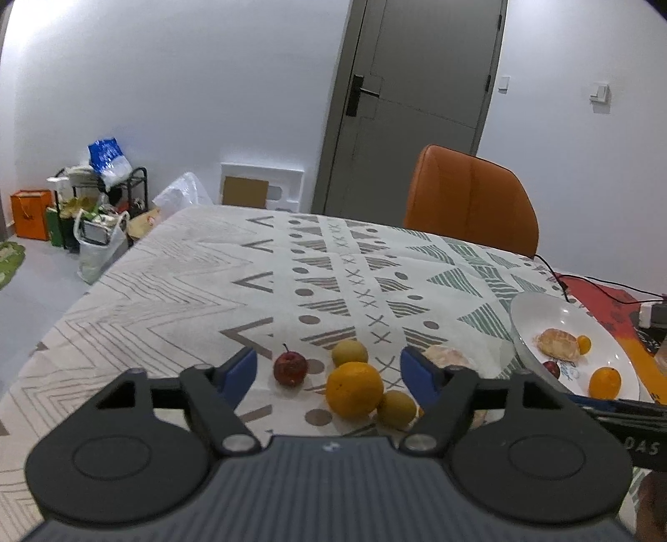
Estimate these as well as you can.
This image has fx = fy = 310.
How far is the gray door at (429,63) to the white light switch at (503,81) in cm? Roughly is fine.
44 centimeters.
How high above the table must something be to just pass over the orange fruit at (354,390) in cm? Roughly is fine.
3 centimeters.
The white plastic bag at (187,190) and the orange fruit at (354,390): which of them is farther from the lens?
The white plastic bag.
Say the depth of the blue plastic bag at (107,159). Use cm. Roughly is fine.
127 centimeters.
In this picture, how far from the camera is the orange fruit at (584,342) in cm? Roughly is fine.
28 centimeters.
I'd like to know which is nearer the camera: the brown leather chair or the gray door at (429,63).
The brown leather chair.
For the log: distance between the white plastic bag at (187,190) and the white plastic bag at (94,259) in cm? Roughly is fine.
61 centimeters.
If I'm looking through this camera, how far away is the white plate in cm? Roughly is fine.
32 centimeters.
